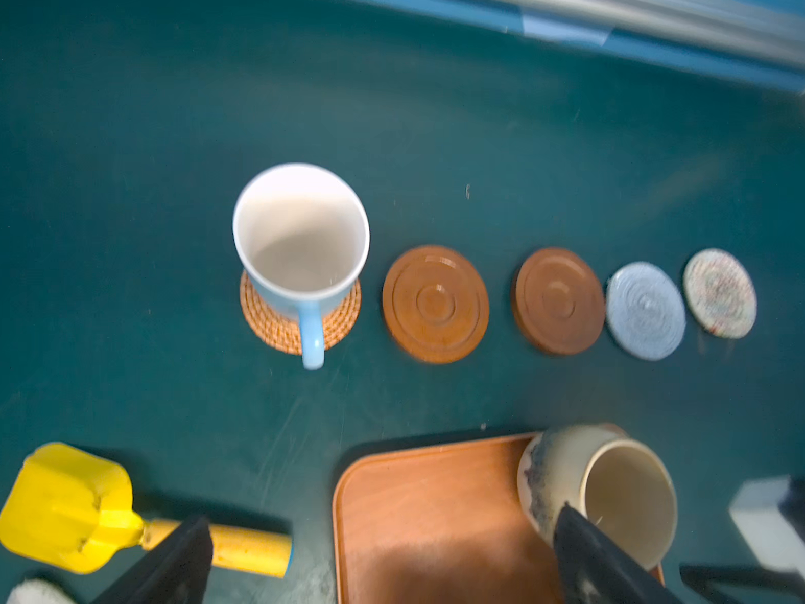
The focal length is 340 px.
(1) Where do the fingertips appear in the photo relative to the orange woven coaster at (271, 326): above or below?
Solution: below
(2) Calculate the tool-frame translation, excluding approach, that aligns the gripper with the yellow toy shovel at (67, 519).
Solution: left by 8.1 inches, then down by 4.7 inches
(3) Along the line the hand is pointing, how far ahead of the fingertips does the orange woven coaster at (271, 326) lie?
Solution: around 8.1 inches
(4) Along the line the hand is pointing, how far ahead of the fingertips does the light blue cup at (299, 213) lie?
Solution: around 7.8 inches
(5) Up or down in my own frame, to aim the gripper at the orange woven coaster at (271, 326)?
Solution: down
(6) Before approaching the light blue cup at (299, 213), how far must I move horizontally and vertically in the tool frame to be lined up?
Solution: left by 2.2 inches, then up by 1.8 inches
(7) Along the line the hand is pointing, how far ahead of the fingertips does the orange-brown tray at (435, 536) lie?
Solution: around 5.1 inches
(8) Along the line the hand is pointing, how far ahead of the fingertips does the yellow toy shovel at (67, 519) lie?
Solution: around 3.6 inches
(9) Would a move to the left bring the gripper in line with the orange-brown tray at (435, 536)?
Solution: no
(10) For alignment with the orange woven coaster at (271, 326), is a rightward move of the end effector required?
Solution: no
